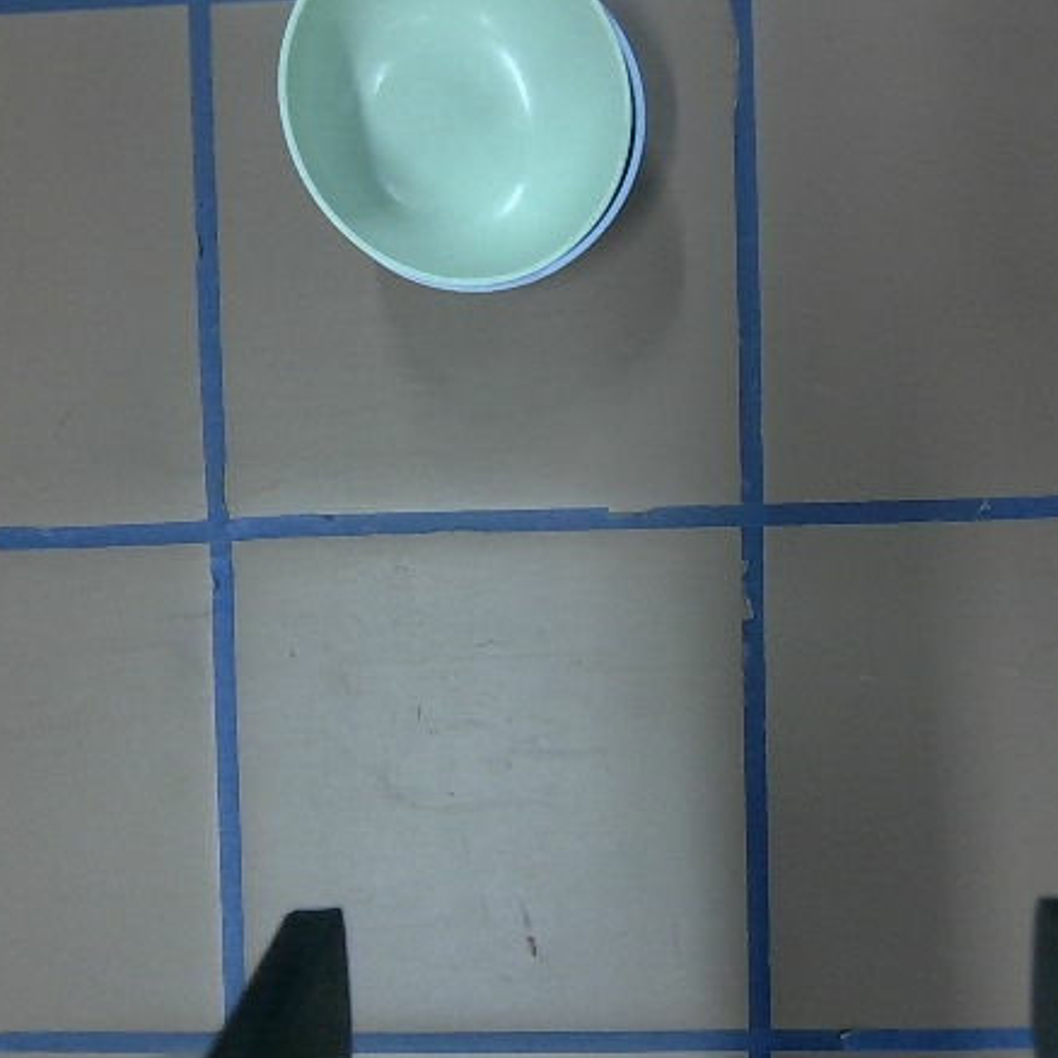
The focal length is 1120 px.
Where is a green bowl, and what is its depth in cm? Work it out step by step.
Location: (452, 73)
Opposite edges: (281, 114), (631, 114)
Size in pixels = 631 - 281 = 350 px
Real size ≈ 13.8 cm
Depth = focal length · real size / size in pixels = 1120 · 13.8 / 350 = 44.2 cm
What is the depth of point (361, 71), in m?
0.47
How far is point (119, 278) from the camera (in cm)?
51.2
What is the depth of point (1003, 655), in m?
0.50
